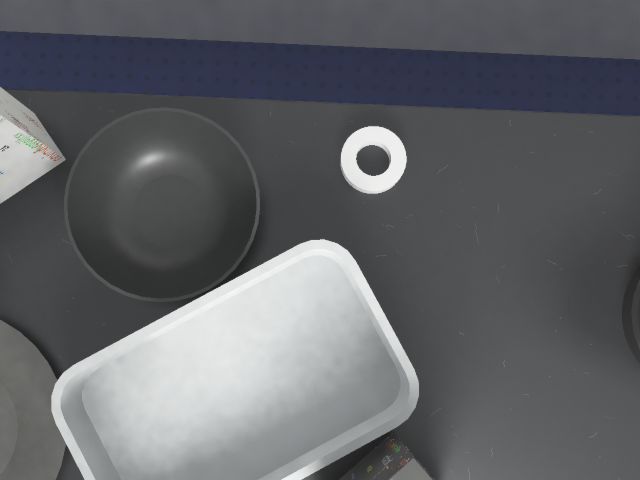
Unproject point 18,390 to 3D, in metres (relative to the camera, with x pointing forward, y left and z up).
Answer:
(0.887, 0.271, -0.135)

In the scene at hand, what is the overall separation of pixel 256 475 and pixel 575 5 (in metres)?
0.95

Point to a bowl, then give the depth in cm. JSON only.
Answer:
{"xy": [161, 204], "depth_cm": 90.7}

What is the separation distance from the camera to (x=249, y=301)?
90.2 cm

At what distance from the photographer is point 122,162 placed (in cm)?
89.6

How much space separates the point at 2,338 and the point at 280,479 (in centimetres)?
28.4

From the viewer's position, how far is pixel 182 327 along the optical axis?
35.39 inches

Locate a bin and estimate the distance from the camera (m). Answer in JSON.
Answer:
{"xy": [243, 379], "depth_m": 0.896}

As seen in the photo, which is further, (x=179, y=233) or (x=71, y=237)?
(x=179, y=233)

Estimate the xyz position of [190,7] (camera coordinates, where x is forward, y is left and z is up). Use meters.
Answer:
(1.593, 0.209, 0.375)

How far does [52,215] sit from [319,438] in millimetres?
319

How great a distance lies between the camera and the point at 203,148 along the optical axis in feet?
2.94

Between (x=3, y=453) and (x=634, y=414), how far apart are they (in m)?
0.57

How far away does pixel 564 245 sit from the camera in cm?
91.4

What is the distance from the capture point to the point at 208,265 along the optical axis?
2.909ft

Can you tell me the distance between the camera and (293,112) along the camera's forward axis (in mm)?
920

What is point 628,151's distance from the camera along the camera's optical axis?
0.92 m
